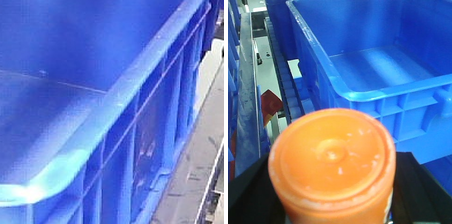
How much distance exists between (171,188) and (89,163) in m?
0.240

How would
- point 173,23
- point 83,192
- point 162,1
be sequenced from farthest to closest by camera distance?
point 162,1 → point 173,23 → point 83,192

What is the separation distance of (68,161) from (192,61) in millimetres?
306

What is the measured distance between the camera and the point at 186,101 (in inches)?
22.79

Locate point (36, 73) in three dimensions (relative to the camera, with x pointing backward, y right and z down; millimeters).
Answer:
(-705, -88, -45)

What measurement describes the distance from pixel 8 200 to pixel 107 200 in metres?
0.118

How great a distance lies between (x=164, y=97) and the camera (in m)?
0.466

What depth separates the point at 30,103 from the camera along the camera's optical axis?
65.7 centimetres

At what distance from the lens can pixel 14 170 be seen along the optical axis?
21.73 inches

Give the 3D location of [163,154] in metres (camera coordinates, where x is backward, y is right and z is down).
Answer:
(-0.536, 0.048, 0.039)

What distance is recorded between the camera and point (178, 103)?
1.768 feet

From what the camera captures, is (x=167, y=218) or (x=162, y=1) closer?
(x=167, y=218)

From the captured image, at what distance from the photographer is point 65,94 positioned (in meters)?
0.678

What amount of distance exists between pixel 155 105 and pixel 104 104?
0.387ft

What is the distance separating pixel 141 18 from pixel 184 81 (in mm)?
112

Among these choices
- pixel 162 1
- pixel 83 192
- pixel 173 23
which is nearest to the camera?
pixel 83 192

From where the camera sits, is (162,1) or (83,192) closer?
(83,192)

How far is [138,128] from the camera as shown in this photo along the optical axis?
1.267 feet

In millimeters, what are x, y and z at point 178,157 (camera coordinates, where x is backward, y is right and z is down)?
(-566, 66, 45)

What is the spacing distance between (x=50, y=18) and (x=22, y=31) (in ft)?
0.134

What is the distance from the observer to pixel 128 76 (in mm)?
354

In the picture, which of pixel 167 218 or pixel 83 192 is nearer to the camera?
pixel 83 192

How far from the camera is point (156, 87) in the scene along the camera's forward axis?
16.41 inches
